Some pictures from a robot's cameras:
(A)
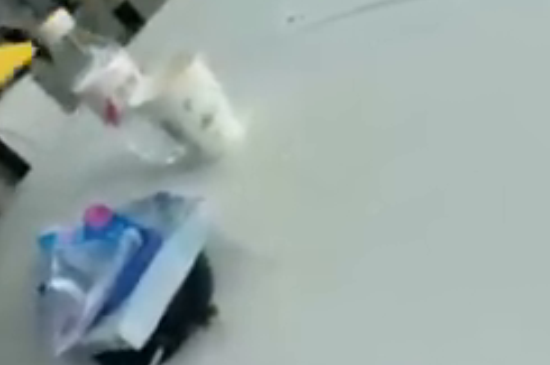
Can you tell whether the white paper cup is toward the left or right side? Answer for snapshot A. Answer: left
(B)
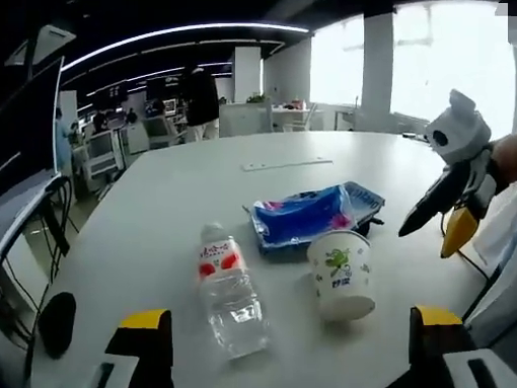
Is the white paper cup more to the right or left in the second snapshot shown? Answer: right
